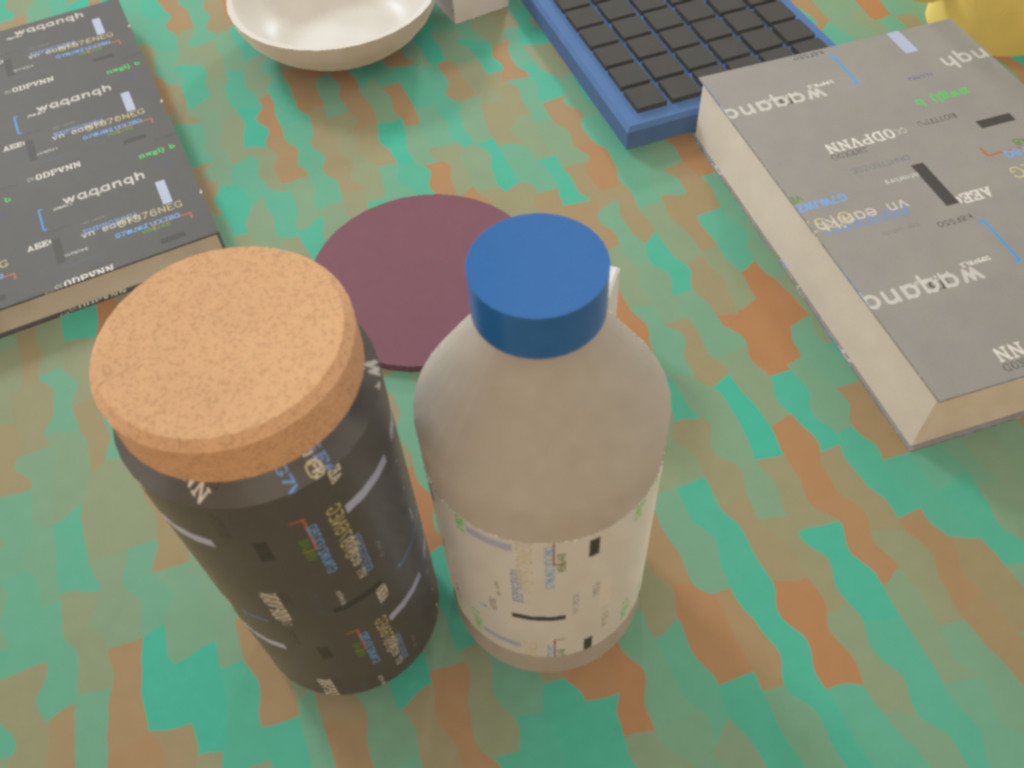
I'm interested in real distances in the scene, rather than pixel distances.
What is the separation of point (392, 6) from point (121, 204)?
0.206 m

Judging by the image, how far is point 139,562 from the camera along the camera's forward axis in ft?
1.061

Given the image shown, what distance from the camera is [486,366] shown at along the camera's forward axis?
0.196 meters

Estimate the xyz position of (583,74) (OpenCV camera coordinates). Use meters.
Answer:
(0.037, -0.161, 0.466)

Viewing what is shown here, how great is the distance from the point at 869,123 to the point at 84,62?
40.4 centimetres

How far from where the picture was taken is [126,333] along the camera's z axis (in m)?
0.189

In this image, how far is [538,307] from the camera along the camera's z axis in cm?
17.8

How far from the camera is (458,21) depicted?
51.5 centimetres

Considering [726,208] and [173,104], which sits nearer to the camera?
[726,208]

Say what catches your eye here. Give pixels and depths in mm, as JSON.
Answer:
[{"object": "jar", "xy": [274, 458], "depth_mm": 180}]

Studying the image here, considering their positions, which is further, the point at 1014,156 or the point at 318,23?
the point at 318,23

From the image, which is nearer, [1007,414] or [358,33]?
[1007,414]

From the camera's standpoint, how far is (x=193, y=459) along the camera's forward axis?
0.174m

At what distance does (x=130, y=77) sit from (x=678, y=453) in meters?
0.352

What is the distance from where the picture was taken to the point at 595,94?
18.06 inches

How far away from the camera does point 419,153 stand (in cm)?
45.1

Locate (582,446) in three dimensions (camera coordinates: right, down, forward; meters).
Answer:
(0.016, 0.014, 0.200)

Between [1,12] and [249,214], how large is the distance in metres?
0.262
